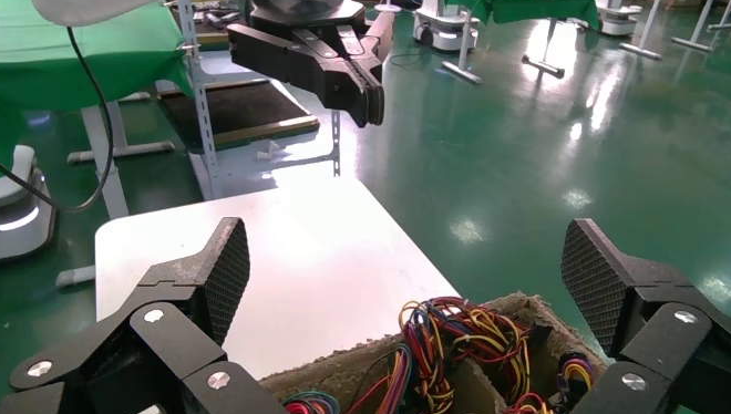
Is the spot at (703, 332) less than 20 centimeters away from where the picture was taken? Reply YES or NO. YES
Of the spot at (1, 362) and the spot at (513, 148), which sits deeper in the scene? the spot at (513, 148)
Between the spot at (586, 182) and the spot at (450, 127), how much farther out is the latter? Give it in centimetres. approximately 51 centimeters
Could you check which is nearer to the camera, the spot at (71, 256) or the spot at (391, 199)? the spot at (71, 256)
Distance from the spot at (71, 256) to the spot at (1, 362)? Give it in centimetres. approximately 53 centimeters
